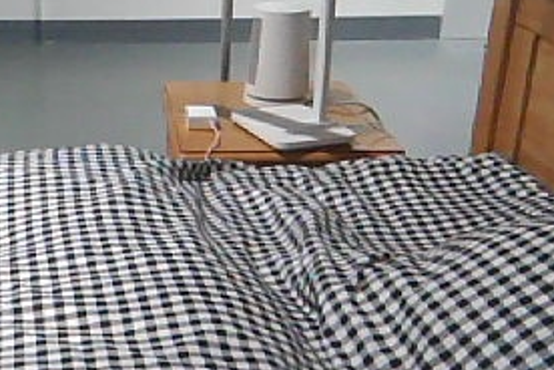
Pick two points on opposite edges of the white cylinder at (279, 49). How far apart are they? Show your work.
Real size ~ 17.7 cm
Opposite edges: (276, 100), (282, 5)
Apparent size = sqrt((282 - 276)**2 + (100 - 5)**2) = 95 px
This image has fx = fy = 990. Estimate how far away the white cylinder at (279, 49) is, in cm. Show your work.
Depth = focal length * real size / apparent size = 990 * 17.7 / 95 = 184.5 cm
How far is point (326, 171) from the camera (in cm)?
150.4
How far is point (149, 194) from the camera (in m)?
1.272
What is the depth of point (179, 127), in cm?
182.0
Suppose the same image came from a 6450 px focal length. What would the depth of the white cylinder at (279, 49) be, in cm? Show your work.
Depth = focal length * real size / apparent size = 6450 * 17.7 / 95 = 1201.7 cm
